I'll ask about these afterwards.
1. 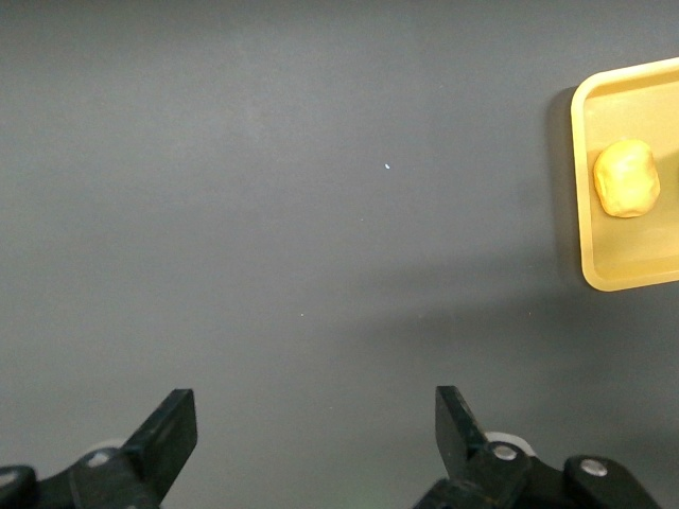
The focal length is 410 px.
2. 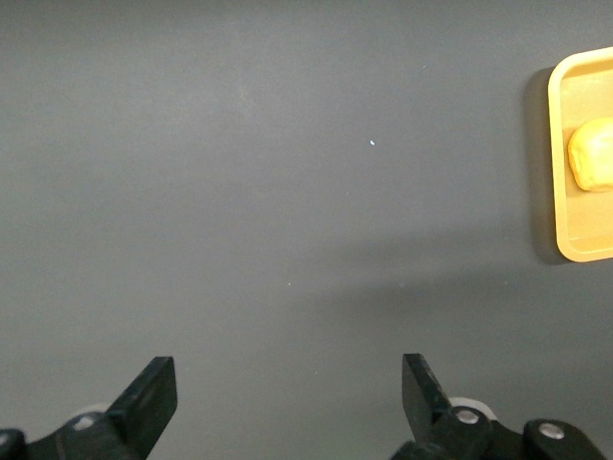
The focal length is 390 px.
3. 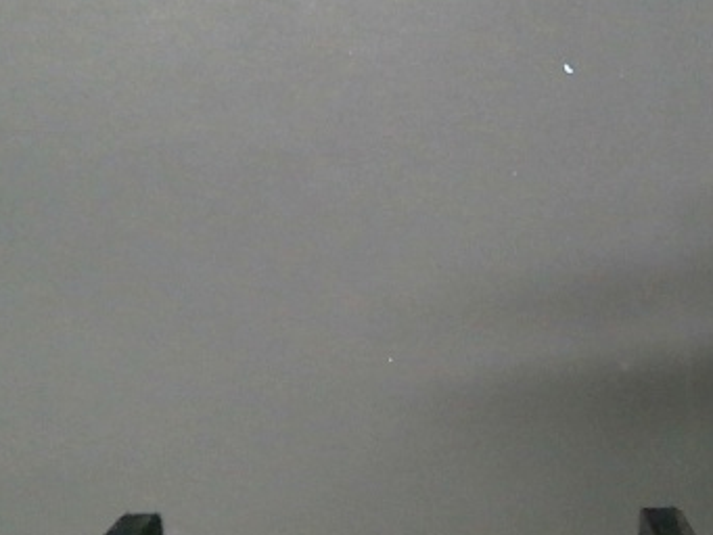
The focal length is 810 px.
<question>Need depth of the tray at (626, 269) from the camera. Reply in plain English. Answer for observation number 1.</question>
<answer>That's 0.533 meters.</answer>
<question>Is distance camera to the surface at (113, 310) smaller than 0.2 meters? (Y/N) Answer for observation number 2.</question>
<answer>N</answer>
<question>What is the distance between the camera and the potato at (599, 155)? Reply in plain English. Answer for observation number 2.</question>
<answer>Looks like 0.466 meters.</answer>
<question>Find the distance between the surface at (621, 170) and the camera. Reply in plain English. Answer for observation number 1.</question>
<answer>Its depth is about 0.475 meters.</answer>
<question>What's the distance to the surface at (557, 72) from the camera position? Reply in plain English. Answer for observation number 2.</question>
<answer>It's 0.467 meters away.</answer>
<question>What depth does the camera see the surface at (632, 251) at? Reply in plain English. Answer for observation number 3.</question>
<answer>That's 0.519 meters.</answer>
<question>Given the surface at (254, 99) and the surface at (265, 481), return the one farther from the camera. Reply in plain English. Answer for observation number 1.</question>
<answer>The farther one is the surface at (265, 481).</answer>
